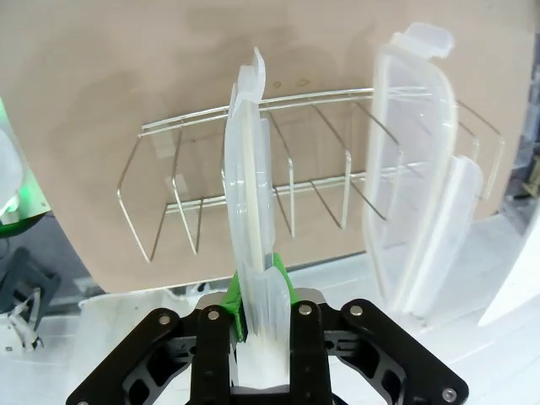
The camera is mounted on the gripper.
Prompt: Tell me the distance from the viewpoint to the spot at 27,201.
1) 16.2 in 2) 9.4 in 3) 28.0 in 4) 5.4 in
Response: 1)

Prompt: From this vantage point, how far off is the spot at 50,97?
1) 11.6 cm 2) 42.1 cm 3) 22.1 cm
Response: 3)

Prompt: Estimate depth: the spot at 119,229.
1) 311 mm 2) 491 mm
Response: 1)

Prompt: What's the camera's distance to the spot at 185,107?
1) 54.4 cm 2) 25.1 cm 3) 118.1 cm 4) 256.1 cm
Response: 2)

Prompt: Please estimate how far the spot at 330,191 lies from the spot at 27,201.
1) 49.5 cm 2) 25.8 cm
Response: 1)

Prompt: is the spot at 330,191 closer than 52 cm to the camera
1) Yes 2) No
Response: 1)

